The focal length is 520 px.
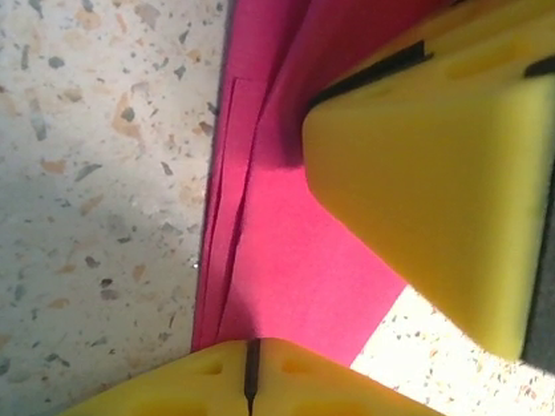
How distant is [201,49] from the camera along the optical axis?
0.249 ft

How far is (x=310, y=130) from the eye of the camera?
0.079 meters

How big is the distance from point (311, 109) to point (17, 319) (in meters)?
0.055

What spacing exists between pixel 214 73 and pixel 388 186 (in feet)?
0.103

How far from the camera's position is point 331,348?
4.25 inches

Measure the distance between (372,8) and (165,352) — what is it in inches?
2.68

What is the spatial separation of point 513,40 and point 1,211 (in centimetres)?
6.8

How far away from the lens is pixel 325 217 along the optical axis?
0.319 feet

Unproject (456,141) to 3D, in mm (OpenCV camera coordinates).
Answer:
(20, -7, 58)

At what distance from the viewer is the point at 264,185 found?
3.43 inches

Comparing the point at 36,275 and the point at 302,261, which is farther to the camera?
the point at 302,261

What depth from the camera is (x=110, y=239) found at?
0.244ft

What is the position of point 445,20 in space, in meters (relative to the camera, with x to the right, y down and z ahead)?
(0.030, -0.033, 0.091)

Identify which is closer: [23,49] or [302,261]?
[23,49]

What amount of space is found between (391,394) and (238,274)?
31 mm

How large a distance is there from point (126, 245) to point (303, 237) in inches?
1.30

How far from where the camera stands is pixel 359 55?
92 millimetres

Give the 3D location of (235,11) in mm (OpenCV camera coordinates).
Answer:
(-6, -30, 76)

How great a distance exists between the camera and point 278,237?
0.301 ft

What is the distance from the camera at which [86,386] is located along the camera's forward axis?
7.7 centimetres
